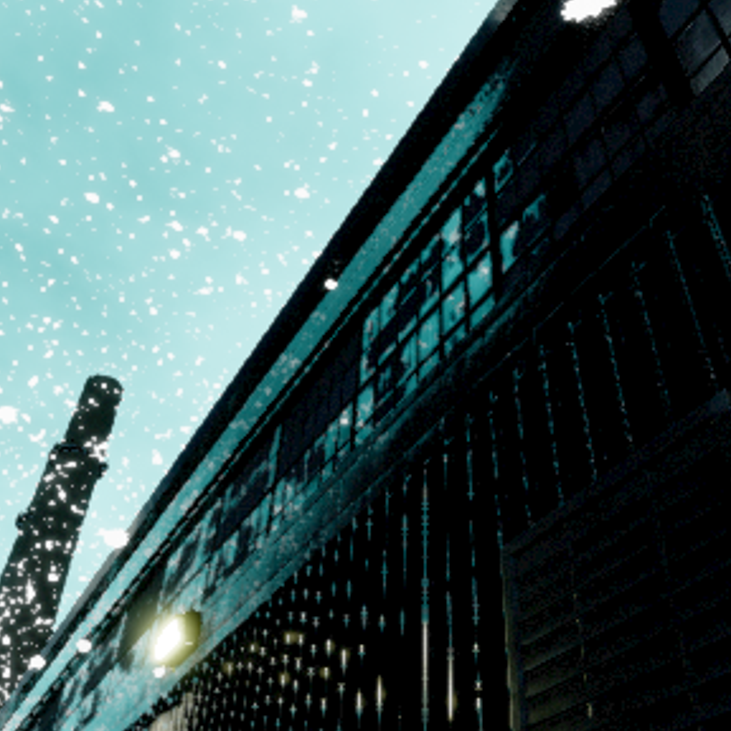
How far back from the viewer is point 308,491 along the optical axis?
540 cm

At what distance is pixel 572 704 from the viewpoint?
223 cm

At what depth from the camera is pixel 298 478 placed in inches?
224

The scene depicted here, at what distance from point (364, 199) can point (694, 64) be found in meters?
2.86

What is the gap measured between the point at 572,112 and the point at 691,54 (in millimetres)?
822

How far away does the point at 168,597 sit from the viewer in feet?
24.9

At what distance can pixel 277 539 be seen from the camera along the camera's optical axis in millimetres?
5092

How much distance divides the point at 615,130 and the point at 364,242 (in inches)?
100

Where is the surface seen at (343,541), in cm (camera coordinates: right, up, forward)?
(-11, -94, 417)

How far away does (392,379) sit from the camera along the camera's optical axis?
193 inches

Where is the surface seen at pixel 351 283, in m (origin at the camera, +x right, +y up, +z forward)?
(-0.10, 0.56, 5.94)

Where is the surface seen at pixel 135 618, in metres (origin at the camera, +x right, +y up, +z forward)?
(-2.45, -2.72, 8.49)

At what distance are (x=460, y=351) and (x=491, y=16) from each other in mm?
2334

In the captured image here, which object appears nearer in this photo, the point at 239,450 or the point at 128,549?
the point at 239,450

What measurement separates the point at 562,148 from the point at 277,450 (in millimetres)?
3288

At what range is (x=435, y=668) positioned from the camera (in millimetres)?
2954

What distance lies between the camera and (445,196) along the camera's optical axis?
16.8 ft

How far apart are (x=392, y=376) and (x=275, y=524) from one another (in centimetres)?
155

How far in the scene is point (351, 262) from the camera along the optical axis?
20.2 feet
